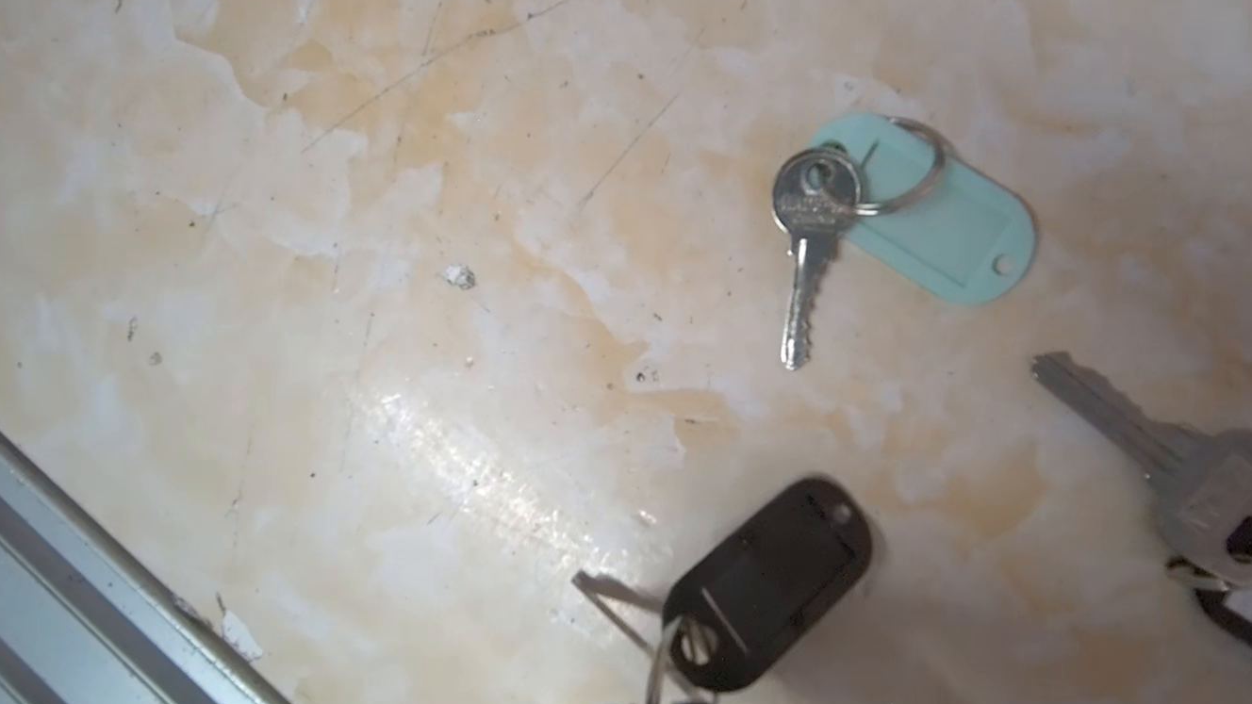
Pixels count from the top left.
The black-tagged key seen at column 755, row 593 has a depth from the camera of 129 millimeters.
